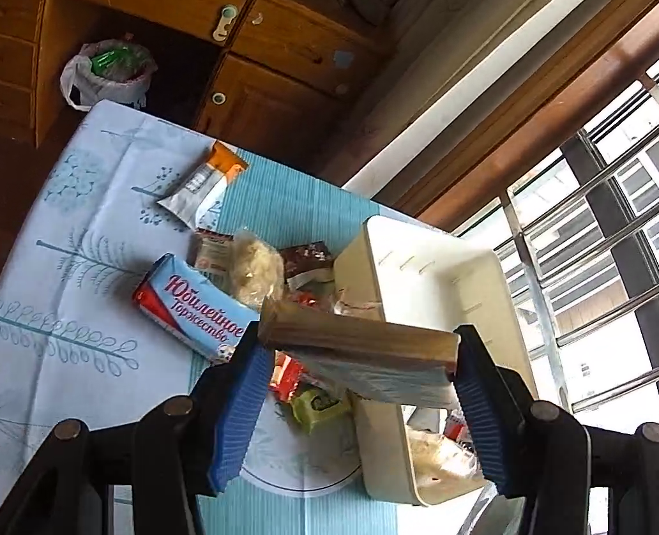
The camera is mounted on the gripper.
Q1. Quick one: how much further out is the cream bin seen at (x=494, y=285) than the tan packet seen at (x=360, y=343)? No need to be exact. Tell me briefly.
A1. 45 cm.

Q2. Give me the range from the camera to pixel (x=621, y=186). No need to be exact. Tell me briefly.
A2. Close to 53 cm.

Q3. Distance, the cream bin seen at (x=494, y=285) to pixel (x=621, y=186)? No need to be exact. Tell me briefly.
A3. About 30 cm apart.

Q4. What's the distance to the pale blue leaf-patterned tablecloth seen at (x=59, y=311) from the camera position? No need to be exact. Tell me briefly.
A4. About 30 cm from the camera.

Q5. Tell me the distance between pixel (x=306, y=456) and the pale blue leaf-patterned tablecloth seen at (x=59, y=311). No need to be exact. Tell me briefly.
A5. ~27 cm

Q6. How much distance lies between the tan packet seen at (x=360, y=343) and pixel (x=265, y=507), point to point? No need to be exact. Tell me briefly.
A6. Around 31 cm.

